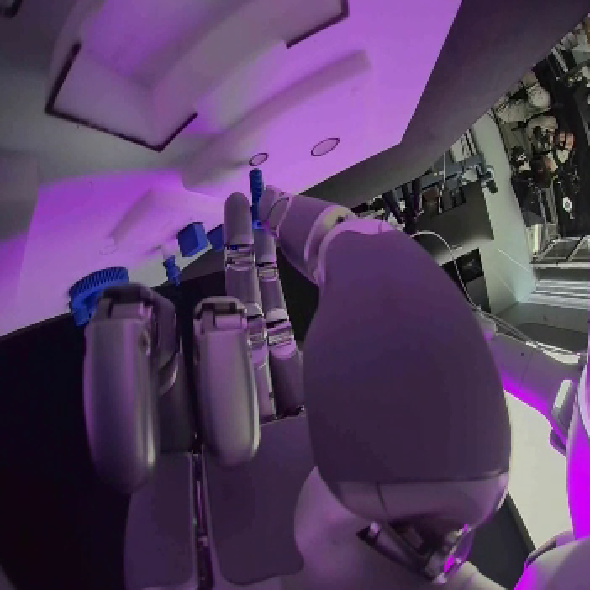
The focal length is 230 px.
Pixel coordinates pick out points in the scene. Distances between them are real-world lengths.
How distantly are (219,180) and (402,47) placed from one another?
120mm

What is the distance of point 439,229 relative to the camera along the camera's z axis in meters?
1.207

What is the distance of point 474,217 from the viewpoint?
1.115m

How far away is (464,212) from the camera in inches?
44.11

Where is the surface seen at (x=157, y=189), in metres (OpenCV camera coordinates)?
(-0.081, -0.048, 0.113)

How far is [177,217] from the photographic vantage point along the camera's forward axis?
0.148m

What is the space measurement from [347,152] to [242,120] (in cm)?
11.7

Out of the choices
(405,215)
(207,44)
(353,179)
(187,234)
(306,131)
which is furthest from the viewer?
(405,215)

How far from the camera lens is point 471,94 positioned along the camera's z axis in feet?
0.496

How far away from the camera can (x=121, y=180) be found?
0.089 metres

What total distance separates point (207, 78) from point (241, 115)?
0.158 ft

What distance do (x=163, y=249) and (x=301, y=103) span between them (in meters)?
0.163

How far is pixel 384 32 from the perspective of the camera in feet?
0.218

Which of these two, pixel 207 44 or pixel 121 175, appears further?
pixel 121 175

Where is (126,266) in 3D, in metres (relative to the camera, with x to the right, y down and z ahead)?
(-0.167, -0.021, 0.191)

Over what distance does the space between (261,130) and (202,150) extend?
0.032m

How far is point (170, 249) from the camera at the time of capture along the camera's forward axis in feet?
0.647

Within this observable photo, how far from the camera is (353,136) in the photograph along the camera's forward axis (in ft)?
0.513

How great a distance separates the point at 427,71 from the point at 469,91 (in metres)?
0.109

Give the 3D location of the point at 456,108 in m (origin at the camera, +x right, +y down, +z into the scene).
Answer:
(0.179, -0.169, 0.178)

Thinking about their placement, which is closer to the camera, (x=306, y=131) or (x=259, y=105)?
(x=259, y=105)

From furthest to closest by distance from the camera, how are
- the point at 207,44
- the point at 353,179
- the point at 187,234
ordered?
the point at 353,179 > the point at 187,234 > the point at 207,44

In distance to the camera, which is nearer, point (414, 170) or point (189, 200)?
point (189, 200)
